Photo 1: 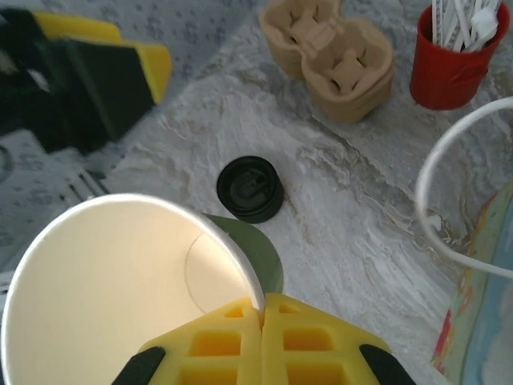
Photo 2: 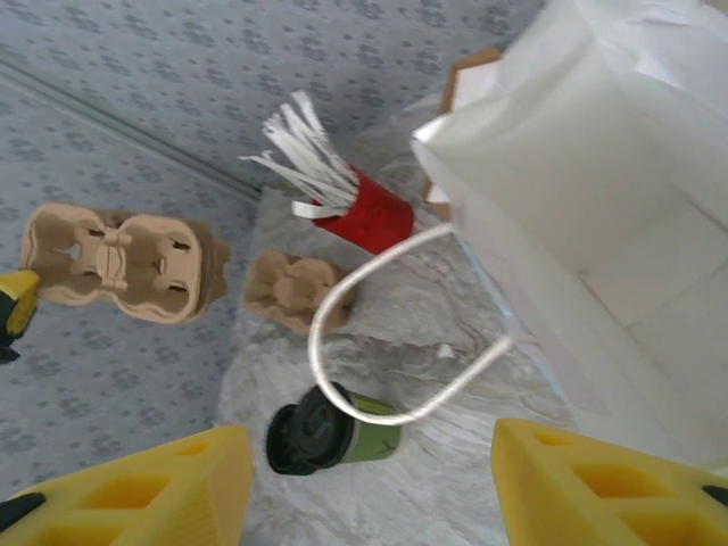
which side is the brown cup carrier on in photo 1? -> right
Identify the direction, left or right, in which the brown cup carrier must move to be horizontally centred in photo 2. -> right
